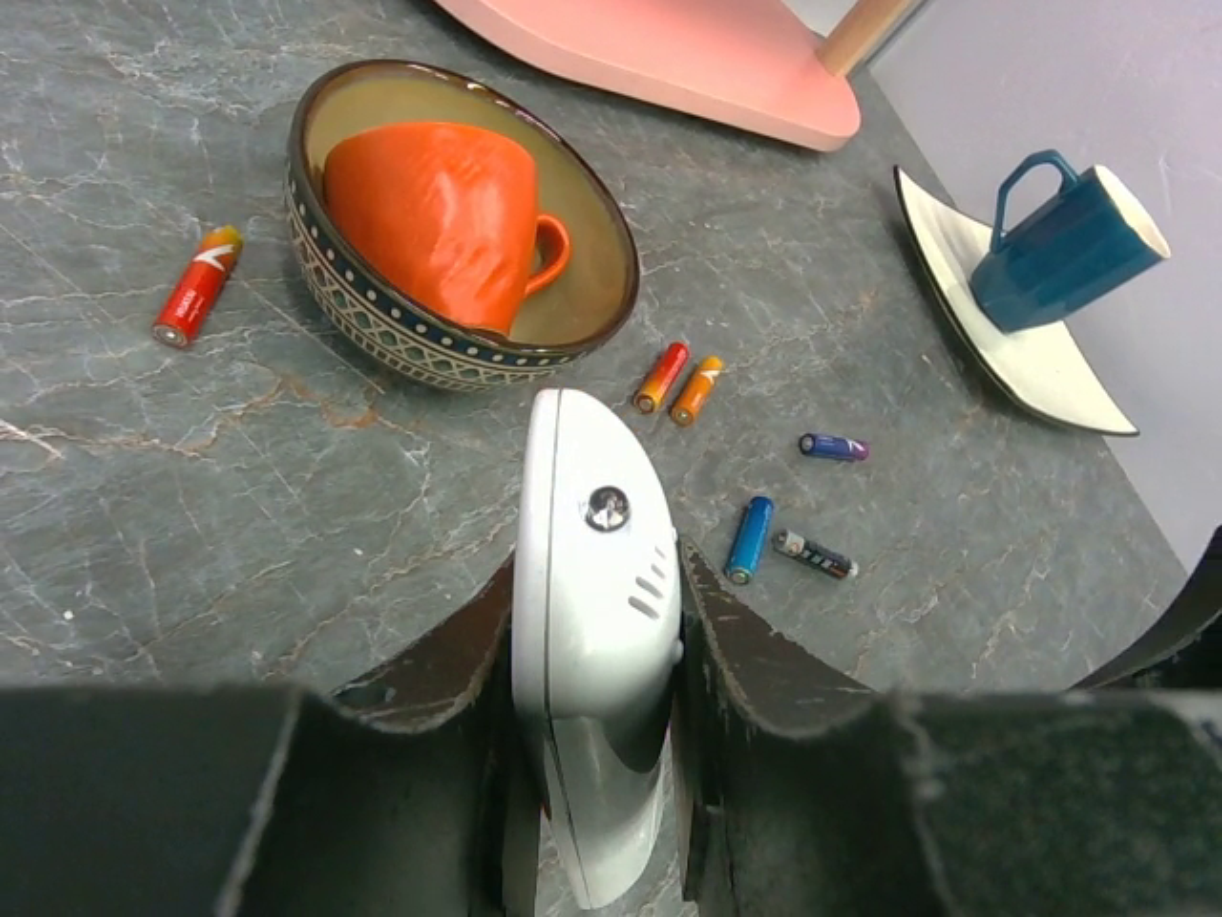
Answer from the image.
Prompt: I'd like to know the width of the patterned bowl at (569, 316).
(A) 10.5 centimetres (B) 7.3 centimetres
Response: A

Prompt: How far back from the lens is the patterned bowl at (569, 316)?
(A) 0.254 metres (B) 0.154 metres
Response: A

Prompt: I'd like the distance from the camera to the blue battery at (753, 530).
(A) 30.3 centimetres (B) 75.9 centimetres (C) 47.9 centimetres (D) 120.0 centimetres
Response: A

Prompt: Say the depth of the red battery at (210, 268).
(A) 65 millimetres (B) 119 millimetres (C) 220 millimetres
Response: C

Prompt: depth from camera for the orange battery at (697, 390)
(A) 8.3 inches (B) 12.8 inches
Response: B

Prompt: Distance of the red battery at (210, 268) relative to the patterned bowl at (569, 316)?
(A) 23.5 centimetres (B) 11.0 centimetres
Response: B

